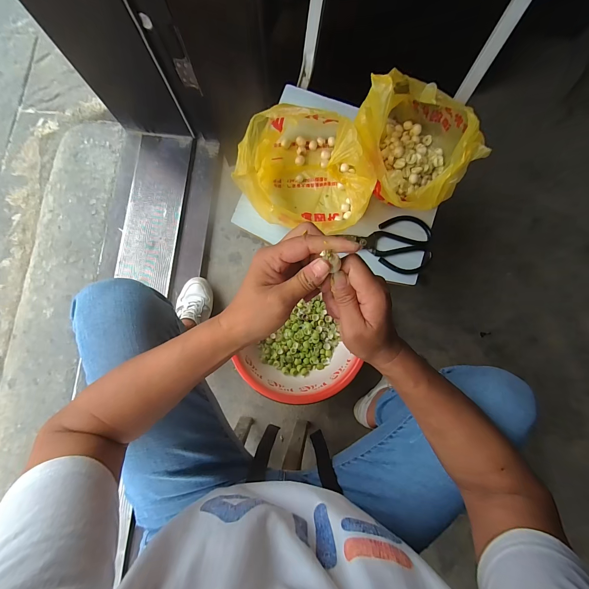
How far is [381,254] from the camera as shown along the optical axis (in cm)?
49.4

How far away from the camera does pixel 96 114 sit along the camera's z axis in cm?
99.9

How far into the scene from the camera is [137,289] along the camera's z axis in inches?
13.88

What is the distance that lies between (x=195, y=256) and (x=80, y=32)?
0.557 metres

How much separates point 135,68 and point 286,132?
22.64 inches

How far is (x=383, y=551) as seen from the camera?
23.5 centimetres

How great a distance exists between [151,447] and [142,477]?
0.049 metres

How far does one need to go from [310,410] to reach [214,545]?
24.96 inches

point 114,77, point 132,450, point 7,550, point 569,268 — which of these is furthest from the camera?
point 569,268

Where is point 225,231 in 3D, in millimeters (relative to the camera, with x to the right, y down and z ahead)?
(-211, -193, 878)

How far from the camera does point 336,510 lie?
0.932 ft

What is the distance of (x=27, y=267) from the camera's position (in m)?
0.924

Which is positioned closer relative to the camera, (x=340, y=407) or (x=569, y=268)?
(x=340, y=407)

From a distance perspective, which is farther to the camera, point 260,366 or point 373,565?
point 260,366

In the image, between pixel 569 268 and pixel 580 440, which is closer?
pixel 580 440

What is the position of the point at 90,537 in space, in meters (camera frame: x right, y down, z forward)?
(-0.137, 0.163, 0.192)

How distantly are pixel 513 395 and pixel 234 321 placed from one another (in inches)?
13.78

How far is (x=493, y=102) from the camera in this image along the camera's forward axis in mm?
938

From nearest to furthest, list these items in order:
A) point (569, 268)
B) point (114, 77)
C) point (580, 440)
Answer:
point (114, 77) < point (580, 440) < point (569, 268)

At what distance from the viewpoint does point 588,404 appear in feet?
2.860

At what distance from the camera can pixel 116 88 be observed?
780 millimetres

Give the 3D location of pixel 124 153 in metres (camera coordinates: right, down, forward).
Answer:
(-0.537, -0.445, 0.903)

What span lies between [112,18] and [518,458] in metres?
1.101
